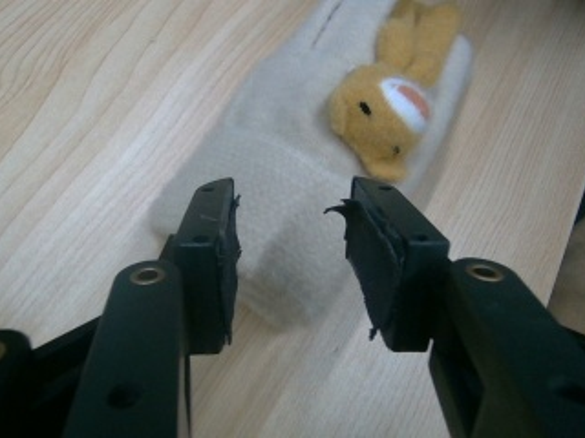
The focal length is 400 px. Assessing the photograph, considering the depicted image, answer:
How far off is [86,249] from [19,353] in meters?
0.12

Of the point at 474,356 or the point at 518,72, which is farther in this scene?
the point at 518,72

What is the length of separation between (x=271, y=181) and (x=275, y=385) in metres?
0.08

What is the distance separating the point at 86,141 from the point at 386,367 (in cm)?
16.6

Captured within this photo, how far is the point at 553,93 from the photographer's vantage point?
0.788ft

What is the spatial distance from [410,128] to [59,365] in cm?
12.9

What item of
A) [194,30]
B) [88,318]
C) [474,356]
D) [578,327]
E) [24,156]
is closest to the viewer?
[474,356]

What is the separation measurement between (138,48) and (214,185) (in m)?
0.15

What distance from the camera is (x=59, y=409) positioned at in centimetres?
5.9

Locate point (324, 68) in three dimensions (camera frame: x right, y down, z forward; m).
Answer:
(0.013, -0.065, 0.171)

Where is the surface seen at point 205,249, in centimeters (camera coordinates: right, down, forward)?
(-1.7, 0.6, 7.5)

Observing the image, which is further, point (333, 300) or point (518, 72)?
point (518, 72)

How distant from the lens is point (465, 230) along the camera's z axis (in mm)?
194

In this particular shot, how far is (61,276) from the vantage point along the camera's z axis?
15.4 cm

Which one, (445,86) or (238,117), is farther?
(445,86)

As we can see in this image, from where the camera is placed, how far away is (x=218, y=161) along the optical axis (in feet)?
0.55

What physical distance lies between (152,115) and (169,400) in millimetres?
169

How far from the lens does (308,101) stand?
0.17m

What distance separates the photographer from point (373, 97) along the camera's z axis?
0.14 metres

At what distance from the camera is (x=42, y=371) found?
0.06m

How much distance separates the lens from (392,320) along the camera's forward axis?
0.08 m

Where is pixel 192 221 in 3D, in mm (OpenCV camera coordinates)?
(-21, 1, 84)

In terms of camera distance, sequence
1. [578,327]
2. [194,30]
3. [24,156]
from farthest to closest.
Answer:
[194,30]
[578,327]
[24,156]
